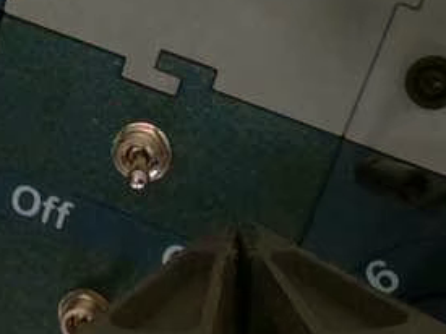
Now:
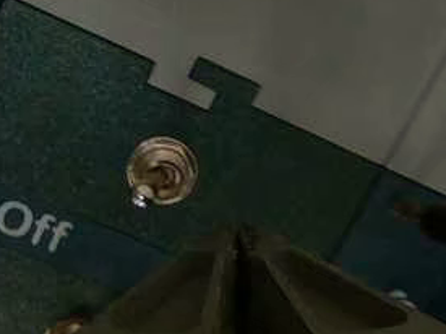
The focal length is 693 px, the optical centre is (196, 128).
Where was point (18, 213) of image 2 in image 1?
[29, 195]
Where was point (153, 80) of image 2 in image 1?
[125, 73]
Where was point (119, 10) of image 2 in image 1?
[91, 16]
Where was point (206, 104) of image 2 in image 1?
[173, 90]
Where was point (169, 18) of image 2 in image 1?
[132, 19]
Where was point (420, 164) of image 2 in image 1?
[376, 131]
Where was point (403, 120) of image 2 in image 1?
[354, 92]
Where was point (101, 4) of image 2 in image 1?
[76, 12]
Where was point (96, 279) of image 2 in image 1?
[97, 253]
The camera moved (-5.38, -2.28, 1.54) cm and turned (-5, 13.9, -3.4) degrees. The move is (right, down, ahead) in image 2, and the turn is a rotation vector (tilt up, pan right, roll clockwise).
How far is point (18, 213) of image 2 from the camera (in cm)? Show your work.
Same point in image 1: (29, 195)
Lens distortion: small
Without the rotation = (29, 195) rotated by (5, -13.9, 3.4) degrees = (-165, 121)
Shift in x = -165 − 18 = -183 px
Pixels from centre = -165 − 196 = -361 px
Depth = (focal length × move right − pixels from centre × move ahead) ÷ shift = (693 × (-5.38) − (-361) × 1.54) ÷ (-183) = (-3728.34 − (-555.94)) ÷ (-183) = -3172.4 ÷ (-183) = 17.3 cm
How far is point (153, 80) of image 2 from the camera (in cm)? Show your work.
Same point in image 1: (125, 73)
Lens distortion: small
Without the rotation = (125, 73) rotated by (5, -13.9, 3.4) degrees = (-49, -3)
Shift in x = -49 − 153 = -202 px
Pixels from centre = -49 − 196 = -245 px
Depth = (focal length × move right − pixels from centre × move ahead) ÷ shift = (693 × (-5.38) − (-245) × 1.54) ÷ (-202) = (-3728.34 − (-377.3)) ÷ (-202) = -3351.04 ÷ (-202) = 16.6 cm
